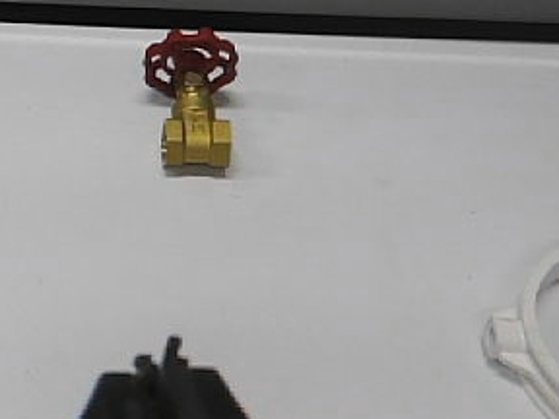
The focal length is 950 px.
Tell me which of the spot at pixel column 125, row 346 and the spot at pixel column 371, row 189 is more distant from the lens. I think the spot at pixel column 371, row 189.
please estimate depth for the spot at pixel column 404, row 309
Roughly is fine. That's 451 mm.
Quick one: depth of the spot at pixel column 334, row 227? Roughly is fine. I'd say 482 mm.
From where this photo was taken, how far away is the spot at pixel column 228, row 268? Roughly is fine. The camera is 449 mm from the spot at pixel column 228, row 268.
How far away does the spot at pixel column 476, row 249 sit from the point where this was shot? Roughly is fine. 488 mm or so.
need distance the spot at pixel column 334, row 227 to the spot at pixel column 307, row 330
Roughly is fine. Roughly 70 mm.
